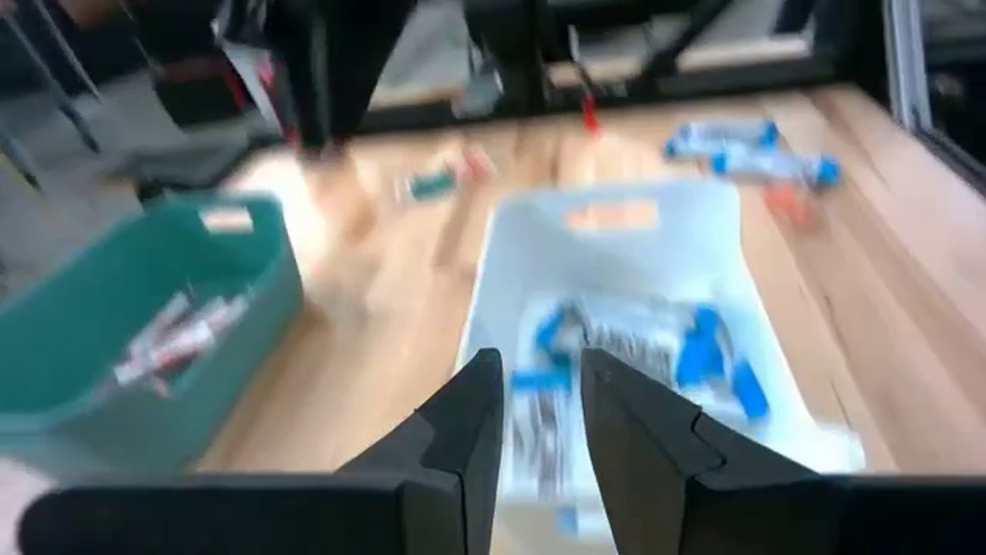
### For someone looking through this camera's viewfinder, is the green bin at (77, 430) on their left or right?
left

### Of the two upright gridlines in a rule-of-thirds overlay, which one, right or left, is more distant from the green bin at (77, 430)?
right

